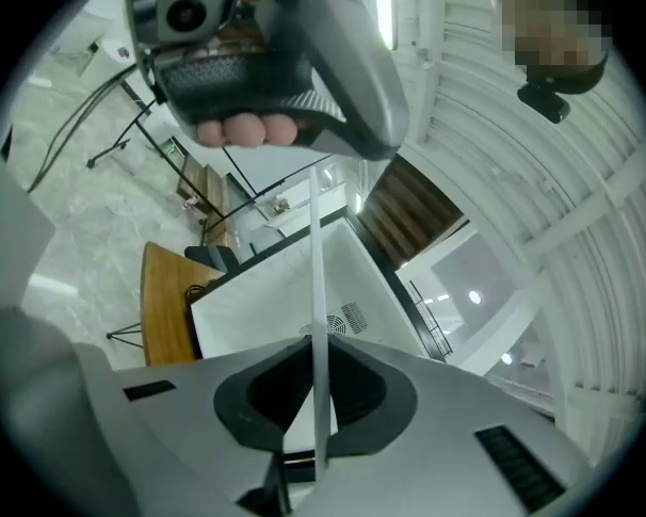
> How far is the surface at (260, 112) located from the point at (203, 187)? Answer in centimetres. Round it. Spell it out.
two hundred forty-four centimetres
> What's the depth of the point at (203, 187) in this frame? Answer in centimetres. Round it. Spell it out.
one hundred seventy-two centimetres
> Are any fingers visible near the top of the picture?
Yes, a few fingertips.
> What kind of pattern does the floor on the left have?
Pale, marble-like veining.
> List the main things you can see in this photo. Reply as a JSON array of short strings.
["hand holding a grey device", "wooden table", "white bin with dark rim", "black cables", "tripod-like stand", "pale floor", "white ribbed ceiling", "ceiling lights", "grey and black gripper parts", "person with blurred face"]
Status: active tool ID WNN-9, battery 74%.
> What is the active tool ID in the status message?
The active tool ID is WNN-9.
